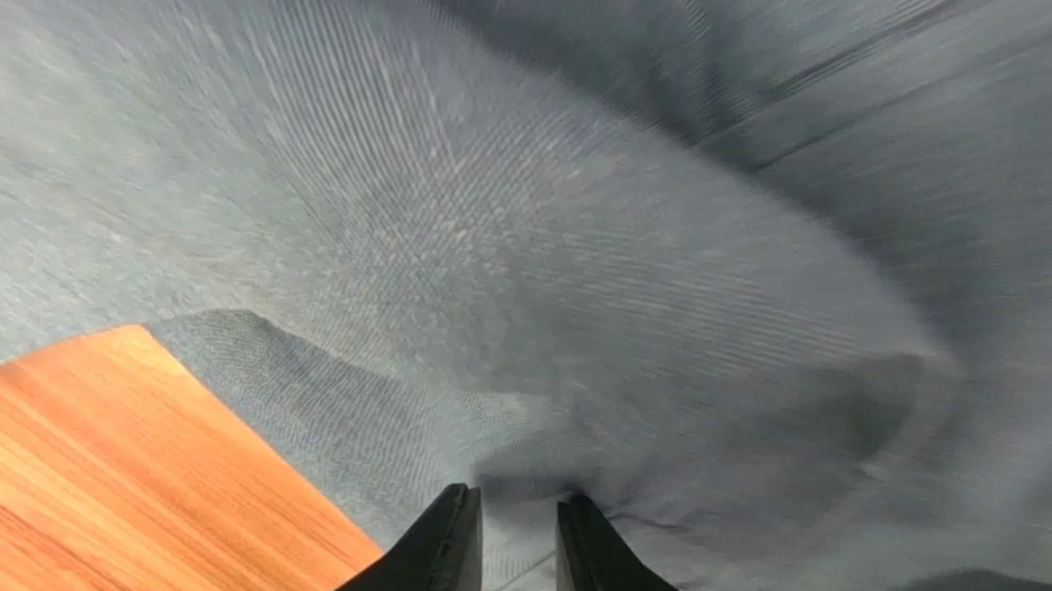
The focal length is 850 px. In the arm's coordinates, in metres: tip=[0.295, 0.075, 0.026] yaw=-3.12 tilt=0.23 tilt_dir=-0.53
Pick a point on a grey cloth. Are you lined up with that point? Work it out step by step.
Grey cloth: at (823, 245)
Going straight down, the gripper lands at: (524, 475)
Error right in the image ≈ 0.040 m
Error up in the image ≈ 0.055 m
Image right, in the arm's axes = (cos(yaw), sin(yaw)) = (cos(-3.12), sin(-3.12)) = (-1.000, -0.022)
Image up, in the arm's axes = (-sin(yaw), cos(yaw)) = (0.022, -1.000)
Move = error right · image right + error up · image up = 0.040 · (-1.000, -0.022) + 0.055 · (0.022, -1.000) = (-0.039, -0.056) m
New position = tip + move = (0.295, 0.075) + (-0.039, -0.056) = (0.256, 0.019) m
Length of the move = √((-0.039)² + (-0.056)²) = 0.068 m
Lined up (within 0.02 m)? 0.068 ≥ 0.02, so no
